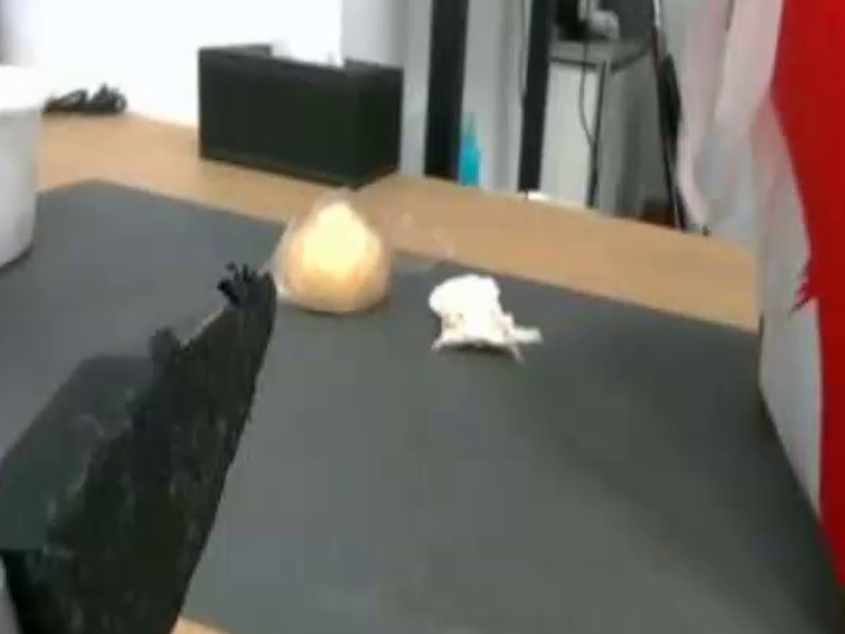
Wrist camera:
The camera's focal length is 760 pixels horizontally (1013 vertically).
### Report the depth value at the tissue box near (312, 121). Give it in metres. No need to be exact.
Somewhere near 0.82 m.

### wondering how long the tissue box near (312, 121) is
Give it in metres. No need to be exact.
I'd say 0.22 m.

